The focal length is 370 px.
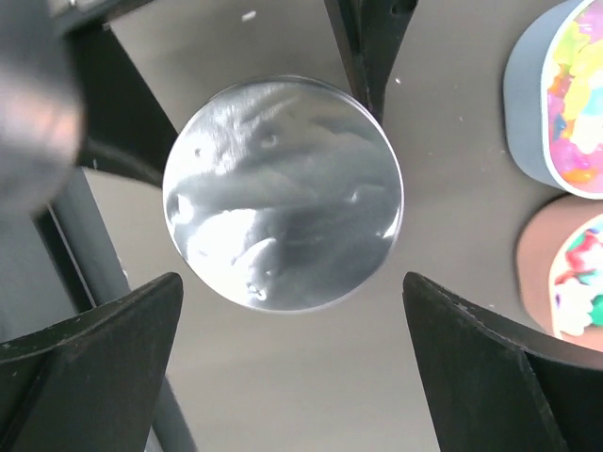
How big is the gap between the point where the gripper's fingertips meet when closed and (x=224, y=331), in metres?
0.135

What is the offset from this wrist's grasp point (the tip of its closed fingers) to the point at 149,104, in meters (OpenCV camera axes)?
(-0.058, -0.071, 0.000)

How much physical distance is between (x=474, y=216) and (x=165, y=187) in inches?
7.78

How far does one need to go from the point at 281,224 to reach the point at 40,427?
8.4cm

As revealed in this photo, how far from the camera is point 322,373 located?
277 mm

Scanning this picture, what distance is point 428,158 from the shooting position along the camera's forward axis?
0.229 metres

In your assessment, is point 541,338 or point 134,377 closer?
point 541,338

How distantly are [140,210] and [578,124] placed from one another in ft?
0.861

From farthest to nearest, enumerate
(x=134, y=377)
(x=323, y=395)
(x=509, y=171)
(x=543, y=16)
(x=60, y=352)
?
(x=323, y=395) > (x=509, y=171) > (x=543, y=16) > (x=134, y=377) > (x=60, y=352)

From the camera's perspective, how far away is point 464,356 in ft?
0.308

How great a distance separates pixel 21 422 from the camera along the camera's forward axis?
0.063 m

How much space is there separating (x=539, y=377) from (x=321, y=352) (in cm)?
21.8

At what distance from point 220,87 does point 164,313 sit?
0.138 meters

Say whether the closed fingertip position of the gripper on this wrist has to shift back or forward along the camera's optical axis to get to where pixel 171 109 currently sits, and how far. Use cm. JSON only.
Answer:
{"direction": "forward", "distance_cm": 6.4}

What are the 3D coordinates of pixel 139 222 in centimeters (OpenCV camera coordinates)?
(-10.3, -0.4, 23.4)

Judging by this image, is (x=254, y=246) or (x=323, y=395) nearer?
(x=254, y=246)

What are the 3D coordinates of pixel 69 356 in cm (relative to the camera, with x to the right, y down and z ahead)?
(-4.8, 2.6, 7.6)

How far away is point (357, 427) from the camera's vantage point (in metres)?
0.296

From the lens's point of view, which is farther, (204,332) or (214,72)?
(204,332)

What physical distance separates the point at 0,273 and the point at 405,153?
10.66 inches

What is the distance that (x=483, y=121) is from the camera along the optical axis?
223mm

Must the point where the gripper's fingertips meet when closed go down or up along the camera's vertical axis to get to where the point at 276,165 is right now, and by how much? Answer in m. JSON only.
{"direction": "up", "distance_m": 0.041}

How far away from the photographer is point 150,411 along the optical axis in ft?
0.382

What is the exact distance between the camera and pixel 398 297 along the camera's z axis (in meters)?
0.259

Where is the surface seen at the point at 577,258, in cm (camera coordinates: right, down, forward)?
(17.9, 1.9, 23.7)

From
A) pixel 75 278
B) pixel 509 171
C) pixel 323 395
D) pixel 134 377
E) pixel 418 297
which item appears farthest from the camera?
pixel 323 395

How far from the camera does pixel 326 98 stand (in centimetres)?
11.7
